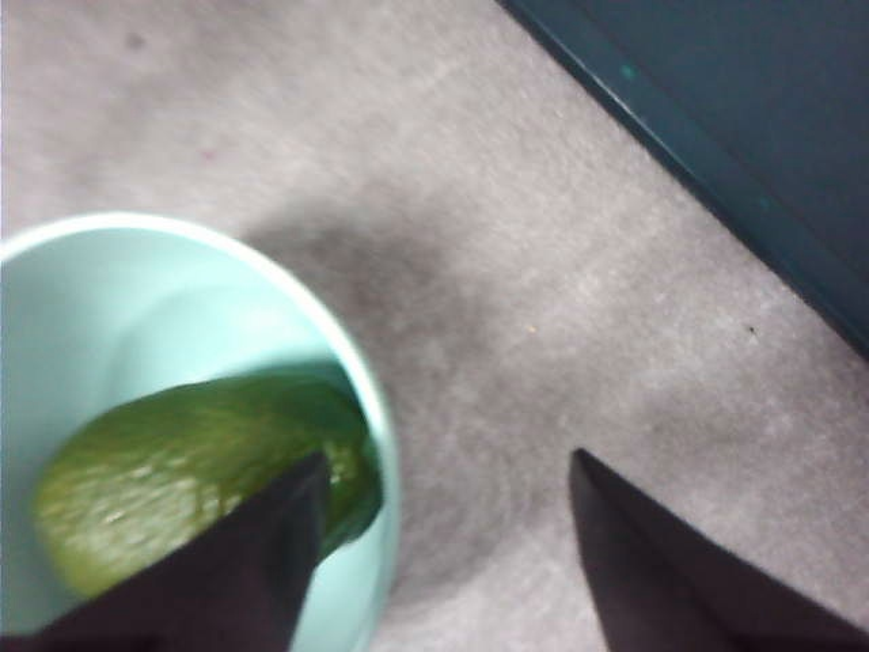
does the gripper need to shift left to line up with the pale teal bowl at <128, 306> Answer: Yes
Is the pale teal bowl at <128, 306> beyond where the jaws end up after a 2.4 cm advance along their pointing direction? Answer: Yes
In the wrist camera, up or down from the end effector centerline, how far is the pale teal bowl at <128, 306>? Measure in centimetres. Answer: 1.7 cm up
